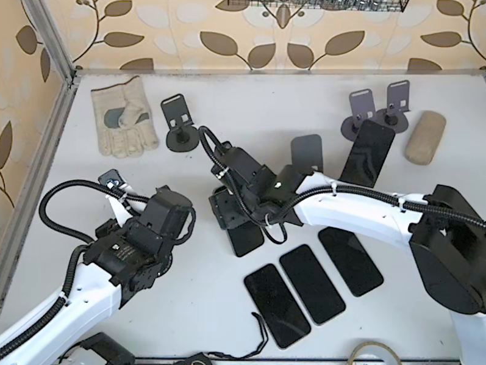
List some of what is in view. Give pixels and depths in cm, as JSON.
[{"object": "phone with green case", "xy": [301, 265], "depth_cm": 88.9}, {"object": "phone with purple case", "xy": [273, 299], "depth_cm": 87.0}, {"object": "beige work glove", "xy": [122, 112], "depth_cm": 112.5}]
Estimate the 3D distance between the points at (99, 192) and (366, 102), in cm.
63.4
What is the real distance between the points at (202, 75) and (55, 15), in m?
0.398
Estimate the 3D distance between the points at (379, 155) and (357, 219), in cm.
38.0
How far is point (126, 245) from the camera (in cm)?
59.7
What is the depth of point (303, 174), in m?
0.652
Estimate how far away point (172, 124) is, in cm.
103.9
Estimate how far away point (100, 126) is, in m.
1.108
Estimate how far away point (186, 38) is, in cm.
117.9
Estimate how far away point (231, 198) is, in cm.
71.1
